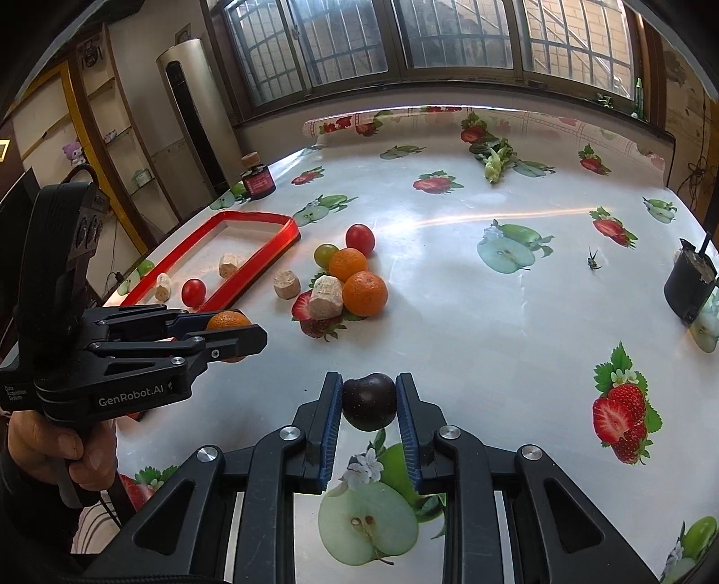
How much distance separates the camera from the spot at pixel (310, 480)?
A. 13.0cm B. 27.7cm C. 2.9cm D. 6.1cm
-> D
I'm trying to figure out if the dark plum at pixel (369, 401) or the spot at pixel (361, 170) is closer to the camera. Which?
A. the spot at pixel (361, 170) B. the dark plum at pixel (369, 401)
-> B
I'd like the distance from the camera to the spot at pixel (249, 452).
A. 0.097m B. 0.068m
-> B
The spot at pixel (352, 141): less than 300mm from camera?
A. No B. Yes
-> A
